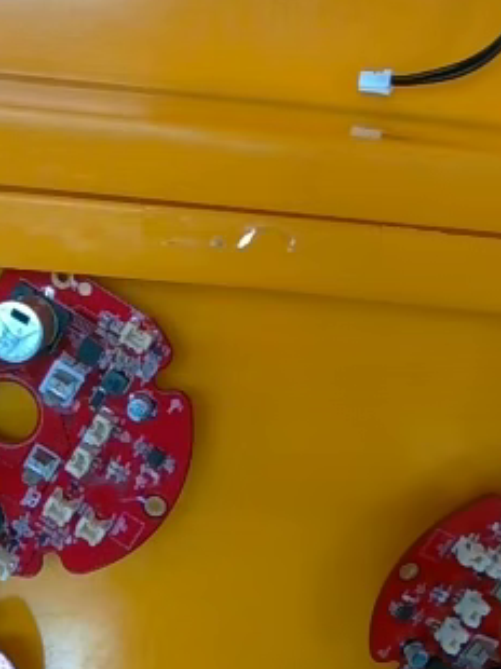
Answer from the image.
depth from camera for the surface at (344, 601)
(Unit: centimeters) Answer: 26.9
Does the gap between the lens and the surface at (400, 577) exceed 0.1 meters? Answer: yep
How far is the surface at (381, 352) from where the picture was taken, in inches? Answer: 9.7
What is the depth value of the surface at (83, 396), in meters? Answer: 0.235
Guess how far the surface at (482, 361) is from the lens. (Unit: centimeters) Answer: 25.0
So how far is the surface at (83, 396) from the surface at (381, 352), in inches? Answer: 3.4
